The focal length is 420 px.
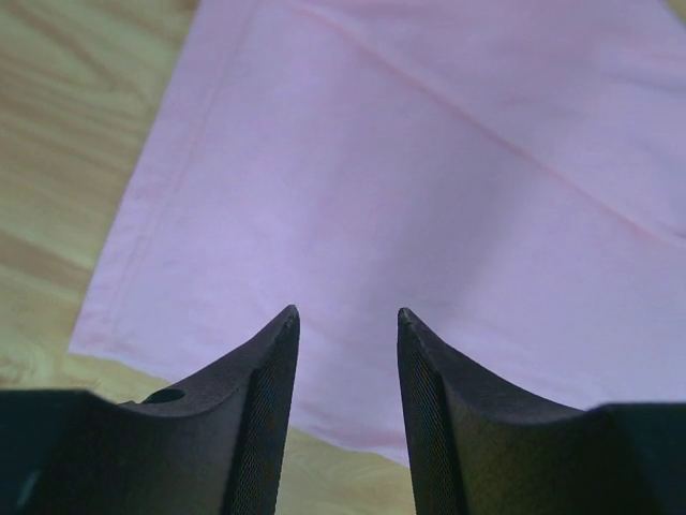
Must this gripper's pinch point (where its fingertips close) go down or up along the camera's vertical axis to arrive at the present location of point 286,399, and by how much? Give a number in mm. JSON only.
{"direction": "down", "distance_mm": 19}

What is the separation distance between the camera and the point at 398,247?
0.856 ft

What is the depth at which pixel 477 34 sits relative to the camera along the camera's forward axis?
21.9 cm

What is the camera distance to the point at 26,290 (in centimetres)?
25.3

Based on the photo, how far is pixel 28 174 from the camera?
0.228m

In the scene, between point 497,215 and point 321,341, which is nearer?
point 497,215

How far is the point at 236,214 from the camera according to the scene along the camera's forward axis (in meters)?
0.246

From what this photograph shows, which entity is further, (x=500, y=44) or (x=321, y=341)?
(x=321, y=341)

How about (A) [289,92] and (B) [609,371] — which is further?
(B) [609,371]

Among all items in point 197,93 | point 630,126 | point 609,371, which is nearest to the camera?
point 197,93

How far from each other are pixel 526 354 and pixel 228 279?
0.700ft

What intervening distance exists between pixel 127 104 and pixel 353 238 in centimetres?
14.3

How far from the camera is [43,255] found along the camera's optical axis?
24.6 centimetres

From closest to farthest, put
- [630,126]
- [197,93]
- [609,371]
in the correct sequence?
[197,93] < [630,126] < [609,371]

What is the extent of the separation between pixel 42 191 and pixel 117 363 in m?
0.117

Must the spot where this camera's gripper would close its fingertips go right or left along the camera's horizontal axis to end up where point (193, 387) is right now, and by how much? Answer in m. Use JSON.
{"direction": "left", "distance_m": 0.028}

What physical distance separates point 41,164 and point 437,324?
0.836ft

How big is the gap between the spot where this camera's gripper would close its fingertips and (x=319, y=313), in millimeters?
127

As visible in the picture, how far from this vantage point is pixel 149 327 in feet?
0.882

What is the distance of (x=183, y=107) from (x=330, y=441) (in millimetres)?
249

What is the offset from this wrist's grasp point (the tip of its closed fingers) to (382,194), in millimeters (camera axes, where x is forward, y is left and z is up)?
(99, -20, 59)

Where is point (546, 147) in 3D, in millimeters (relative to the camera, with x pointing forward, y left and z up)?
(244, -115, 66)

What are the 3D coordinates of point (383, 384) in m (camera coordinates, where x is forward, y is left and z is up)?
(0.300, -0.024, -0.089)

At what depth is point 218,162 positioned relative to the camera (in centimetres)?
23.4

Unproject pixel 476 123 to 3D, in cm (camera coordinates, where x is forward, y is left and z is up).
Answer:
(23.6, -7.2, 7.7)

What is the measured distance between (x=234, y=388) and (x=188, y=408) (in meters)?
0.015

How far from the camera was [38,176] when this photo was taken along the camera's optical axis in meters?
0.229
